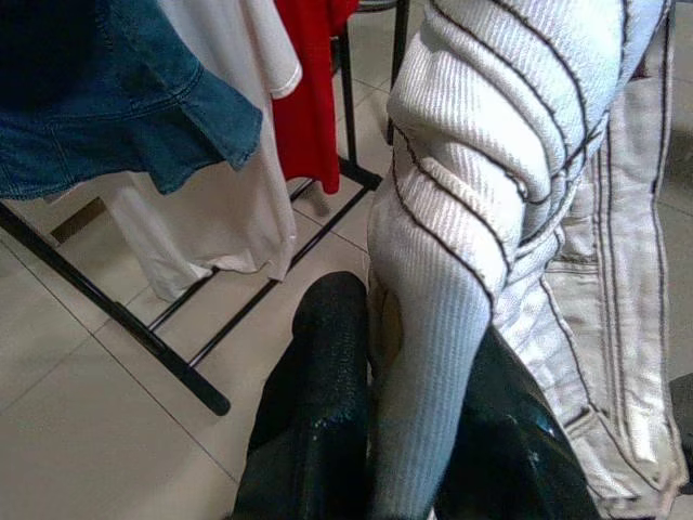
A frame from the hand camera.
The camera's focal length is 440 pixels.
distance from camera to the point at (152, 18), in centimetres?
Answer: 41.6cm.
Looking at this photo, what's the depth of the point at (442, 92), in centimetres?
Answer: 6.3cm.
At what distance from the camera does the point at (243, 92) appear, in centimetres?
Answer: 58.6cm.
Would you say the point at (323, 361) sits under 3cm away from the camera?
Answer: Nope.
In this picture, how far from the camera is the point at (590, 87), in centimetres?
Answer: 6.7cm.
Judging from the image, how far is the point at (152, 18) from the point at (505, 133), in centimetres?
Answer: 46.2cm.
